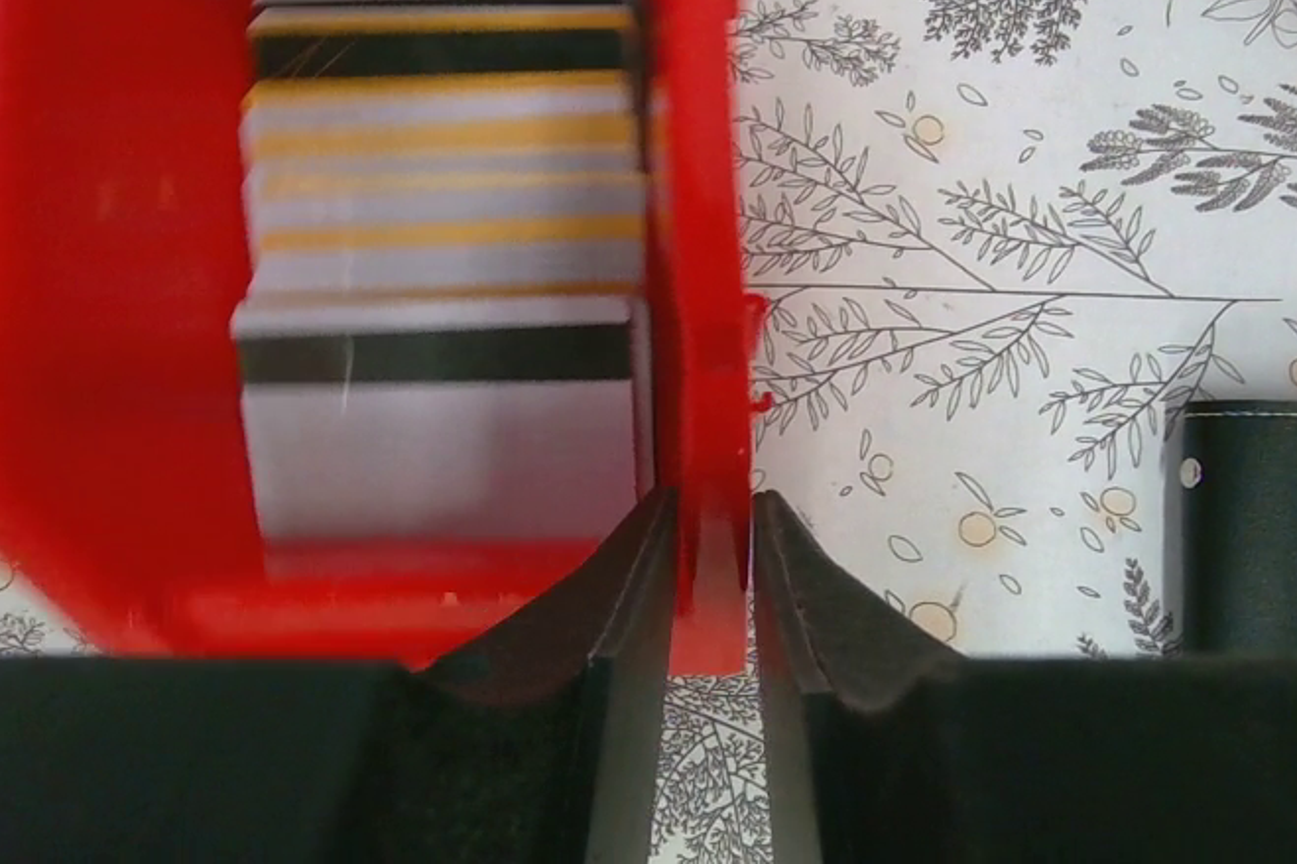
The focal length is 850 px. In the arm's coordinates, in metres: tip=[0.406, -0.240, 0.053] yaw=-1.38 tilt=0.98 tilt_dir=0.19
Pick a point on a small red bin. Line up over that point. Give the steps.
Small red bin: pixel (77, 449)
Where the gripper would land: (716, 507)
Offset right in the picture ≈ -0.104 m
Offset up in the picture ≈ 0.008 m
Picture right, in the arm's axes = (cos(yaw), sin(yaw)) = (cos(-1.38), sin(-1.38)) = (0.190, -0.982)
Picture up, in the arm's axes = (-sin(yaw), cos(yaw)) = (0.982, 0.190)
Move = offset right × picture right + offset up × picture up = -0.104 × (0.190, -0.982) + 0.008 × (0.982, 0.190) = (-0.012, 0.104) m
Goal = tip + move = (0.406, -0.240) + (-0.012, 0.104) = (0.394, -0.136) m
Length of the move = √((-0.012)² + 0.104²) = 0.105 m
Already lined up (within 0.02 m)? 0.105 ≥ 0.02, so no
